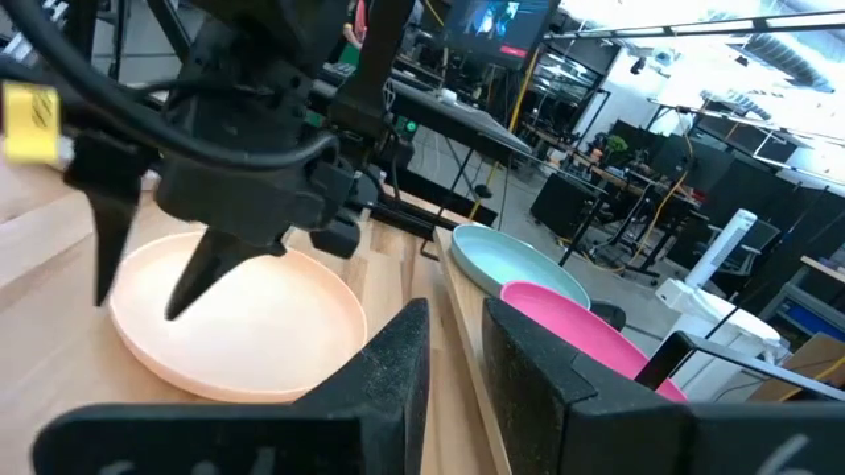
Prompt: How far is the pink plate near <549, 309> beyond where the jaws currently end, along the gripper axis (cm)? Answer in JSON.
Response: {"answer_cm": 27.1}

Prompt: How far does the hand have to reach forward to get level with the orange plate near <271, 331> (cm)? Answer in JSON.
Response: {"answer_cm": 19.4}

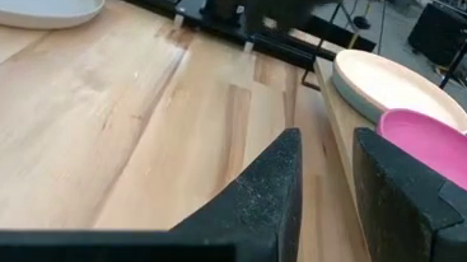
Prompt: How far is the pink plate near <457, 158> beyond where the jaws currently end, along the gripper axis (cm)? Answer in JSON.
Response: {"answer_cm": 24.1}

